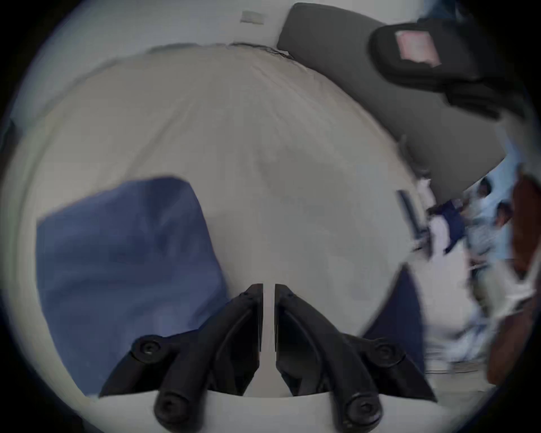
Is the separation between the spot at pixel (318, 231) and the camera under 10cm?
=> No.
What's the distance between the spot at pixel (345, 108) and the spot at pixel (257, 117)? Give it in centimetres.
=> 43.7
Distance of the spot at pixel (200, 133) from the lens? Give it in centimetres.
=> 20.5
